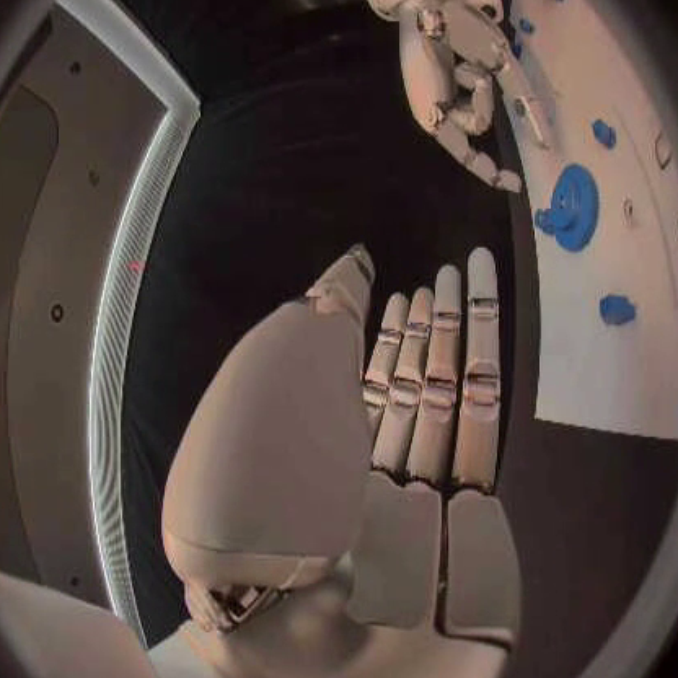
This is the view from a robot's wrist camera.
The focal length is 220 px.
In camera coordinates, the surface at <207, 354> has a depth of 67.5 cm.
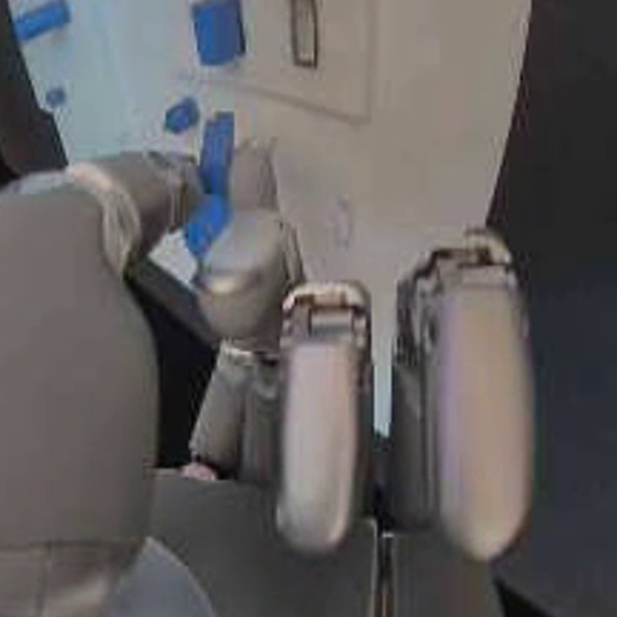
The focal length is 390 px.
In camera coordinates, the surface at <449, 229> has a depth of 16.1 cm.
